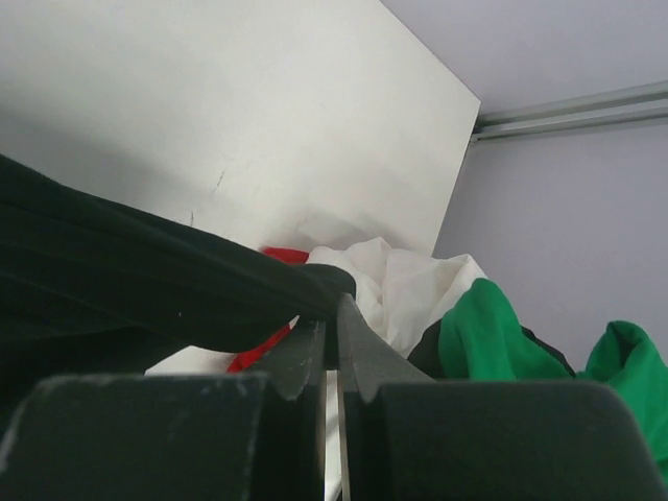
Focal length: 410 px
Q1. Tell me if the point at [315, 327] is nearer to the camera than 60 millimeters. Answer in JSON.
A1. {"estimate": false}

Q2. From this vantage point, how far off is the point at [609, 126] in millimetres? No need to be exact. Answer in JSON.
A2. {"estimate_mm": 459}

Q3. The point at [338, 191] is how far from the camera in millimetres? No need to be exact. Answer in JSON.
A3. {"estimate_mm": 423}

Q4. Depth estimate for the point at [563, 267], please. Measure in millimetres. No need to be exact. Answer in JSON.
A4. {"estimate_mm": 449}

Q5. the point at [559, 55] further than 310 millimeters from cam
Answer in JSON.
A5. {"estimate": true}

Q6. Give me the depth of the point at [340, 121]. Measure in millimetres. No need to be exact. Answer in JSON.
A6. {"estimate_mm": 413}

